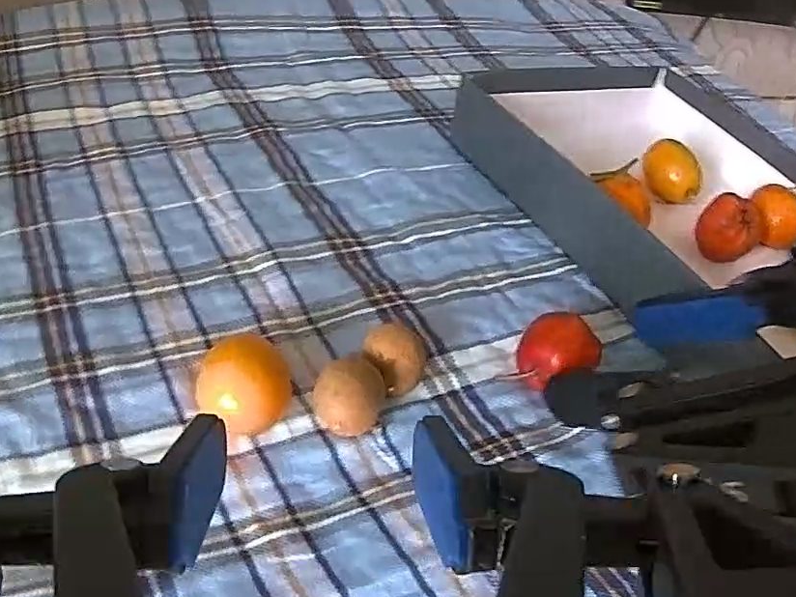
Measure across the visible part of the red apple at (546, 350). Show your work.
Physical span ≈ 3.1 cm
Opposite edges: (514, 364), (592, 331)
Span in the image = sqrt((592 - 514)^2 + (364 - 331)^2) = 85 px
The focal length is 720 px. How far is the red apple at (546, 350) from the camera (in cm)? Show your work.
Distance from the camera = focal length * physical span / span in the image = 720 * 3.1 / 85 = 26.3 cm
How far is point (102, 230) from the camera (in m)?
0.303
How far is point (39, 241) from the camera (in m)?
0.294
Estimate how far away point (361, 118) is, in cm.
40.1
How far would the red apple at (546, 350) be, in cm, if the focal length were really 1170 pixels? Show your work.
Distance from the camera = focal length * physical span / span in the image = 1170 * 3.1 / 85 = 42.7 cm
